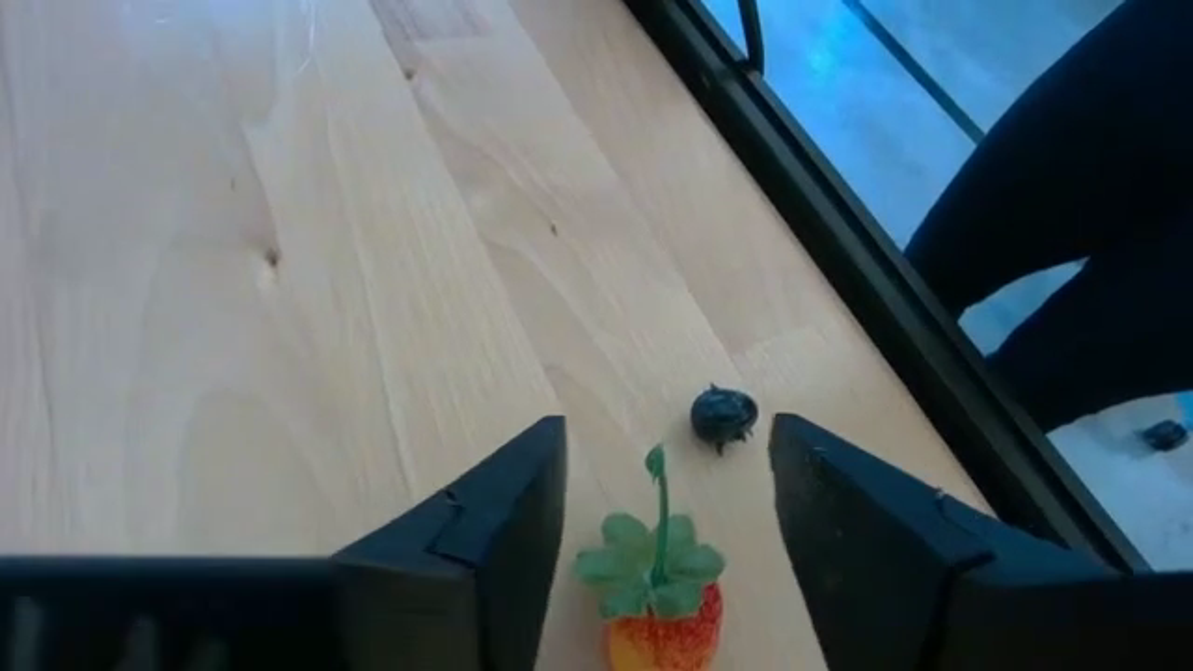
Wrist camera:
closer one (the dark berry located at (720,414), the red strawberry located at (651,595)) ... the red strawberry
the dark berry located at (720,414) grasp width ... 15 mm
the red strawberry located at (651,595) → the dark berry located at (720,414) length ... 47 mm
